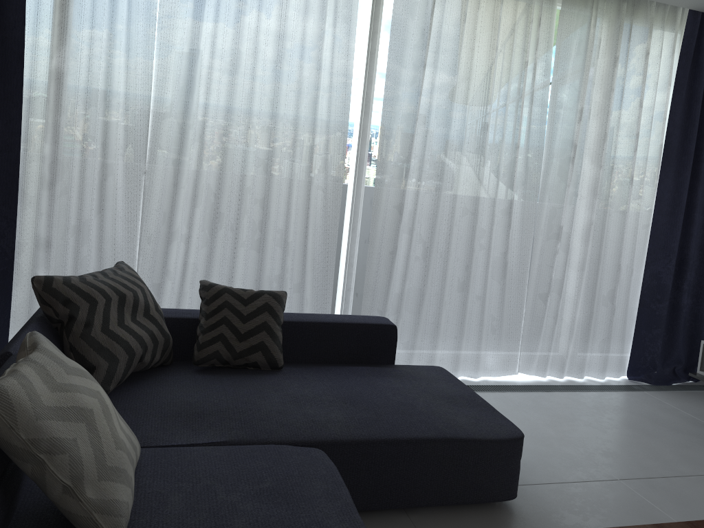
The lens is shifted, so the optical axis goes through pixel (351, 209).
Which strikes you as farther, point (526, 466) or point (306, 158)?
point (306, 158)

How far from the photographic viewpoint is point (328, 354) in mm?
2974

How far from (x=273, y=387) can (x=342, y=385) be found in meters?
0.31

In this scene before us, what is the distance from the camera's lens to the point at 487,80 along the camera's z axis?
3707 millimetres

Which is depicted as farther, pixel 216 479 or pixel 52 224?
pixel 52 224

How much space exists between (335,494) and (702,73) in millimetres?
3811

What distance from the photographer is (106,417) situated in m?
1.53

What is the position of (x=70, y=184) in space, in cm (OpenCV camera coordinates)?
(-149, -13, 322)

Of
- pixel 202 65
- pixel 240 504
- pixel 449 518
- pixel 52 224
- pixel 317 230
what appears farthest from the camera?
pixel 317 230

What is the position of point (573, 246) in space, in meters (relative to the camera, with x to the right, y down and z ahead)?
(1.48, 0.25, 4.06)

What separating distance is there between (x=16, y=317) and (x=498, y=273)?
279 centimetres

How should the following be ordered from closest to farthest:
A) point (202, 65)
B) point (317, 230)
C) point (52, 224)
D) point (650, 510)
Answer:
point (650, 510) < point (52, 224) < point (202, 65) < point (317, 230)

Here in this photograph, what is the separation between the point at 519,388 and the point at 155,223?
95.3 inches

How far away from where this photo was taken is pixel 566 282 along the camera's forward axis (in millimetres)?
4070

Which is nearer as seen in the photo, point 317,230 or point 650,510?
point 650,510

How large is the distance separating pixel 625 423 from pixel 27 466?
10.2ft

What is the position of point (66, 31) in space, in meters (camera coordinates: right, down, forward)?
(-1.45, -0.90, 3.08)

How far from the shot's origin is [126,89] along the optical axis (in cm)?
320

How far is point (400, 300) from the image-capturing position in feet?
12.1

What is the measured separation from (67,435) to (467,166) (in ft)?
9.45

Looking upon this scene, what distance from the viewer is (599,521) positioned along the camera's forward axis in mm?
2339

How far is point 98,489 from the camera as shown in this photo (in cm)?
140

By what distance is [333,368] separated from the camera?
111 inches
